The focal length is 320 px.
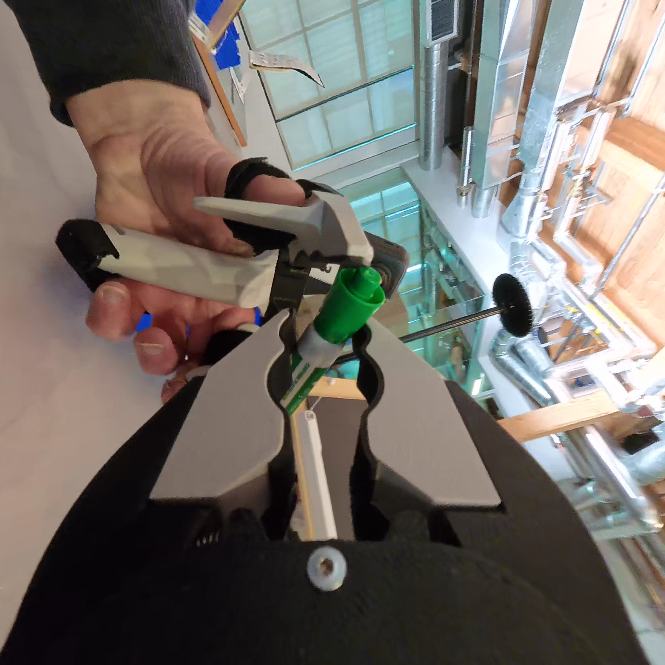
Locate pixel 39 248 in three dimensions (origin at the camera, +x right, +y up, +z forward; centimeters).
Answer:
(-28.3, 8.0, 31.0)

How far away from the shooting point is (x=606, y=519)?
271.8 centimetres

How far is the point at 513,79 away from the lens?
9.768 ft

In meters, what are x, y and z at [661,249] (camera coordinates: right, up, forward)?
(2.625, 0.646, 2.700)

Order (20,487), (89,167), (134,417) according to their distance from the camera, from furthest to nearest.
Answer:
(89,167), (134,417), (20,487)

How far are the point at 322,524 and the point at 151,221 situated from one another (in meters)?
0.313

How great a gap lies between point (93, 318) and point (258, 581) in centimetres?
16.0

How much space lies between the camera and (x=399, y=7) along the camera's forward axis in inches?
162.32

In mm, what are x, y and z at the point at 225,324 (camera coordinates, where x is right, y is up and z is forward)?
(-68, 4, 203)

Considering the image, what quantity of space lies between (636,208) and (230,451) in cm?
386.9

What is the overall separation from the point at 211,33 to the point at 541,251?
3.131m

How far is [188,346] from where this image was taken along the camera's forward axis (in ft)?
0.645

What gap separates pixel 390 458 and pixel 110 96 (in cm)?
23.5

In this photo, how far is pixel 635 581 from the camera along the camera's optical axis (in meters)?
3.270

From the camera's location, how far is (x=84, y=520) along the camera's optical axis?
0.185 ft

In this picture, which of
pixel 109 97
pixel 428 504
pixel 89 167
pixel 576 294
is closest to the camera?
pixel 428 504

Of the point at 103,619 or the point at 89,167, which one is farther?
the point at 89,167

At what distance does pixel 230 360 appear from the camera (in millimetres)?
99

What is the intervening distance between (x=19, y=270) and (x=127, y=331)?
8.32 inches

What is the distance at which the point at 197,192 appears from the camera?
17.2 cm

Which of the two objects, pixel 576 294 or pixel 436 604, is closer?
pixel 436 604

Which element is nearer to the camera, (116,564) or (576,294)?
(116,564)

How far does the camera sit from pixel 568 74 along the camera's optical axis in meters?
2.388
